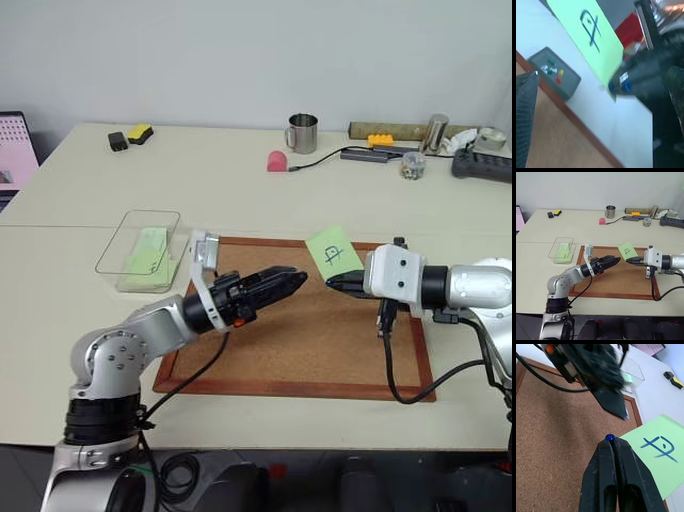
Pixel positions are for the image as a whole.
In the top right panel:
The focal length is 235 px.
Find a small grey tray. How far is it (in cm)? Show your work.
Position in the image: (554, 75)
Opposite edges: (536, 53), (574, 91)
Span in pixels = sqrt((574 - 536)**2 + (91 - 53)**2) = 54 px
True span ~ 8.8 cm
Depth = focal length * true span / span in pixels = 235 * 8.8 / 54 = 38.3 cm
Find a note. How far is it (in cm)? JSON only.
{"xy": [585, 29], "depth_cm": 14.5}
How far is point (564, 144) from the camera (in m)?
0.26
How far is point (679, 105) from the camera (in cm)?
9.3
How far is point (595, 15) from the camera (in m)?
0.16
